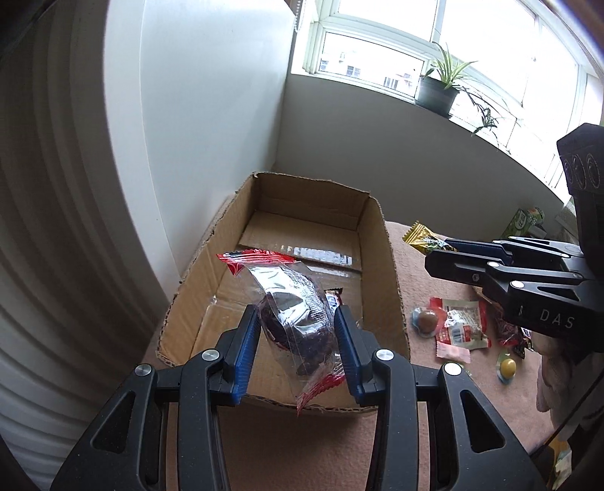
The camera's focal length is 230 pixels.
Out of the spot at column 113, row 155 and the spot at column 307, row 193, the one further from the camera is the spot at column 307, row 193.
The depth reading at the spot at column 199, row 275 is 183mm.
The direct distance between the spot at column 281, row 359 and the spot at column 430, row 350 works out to 198mm.
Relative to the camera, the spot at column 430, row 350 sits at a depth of 211mm.
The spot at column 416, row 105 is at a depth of 566mm.
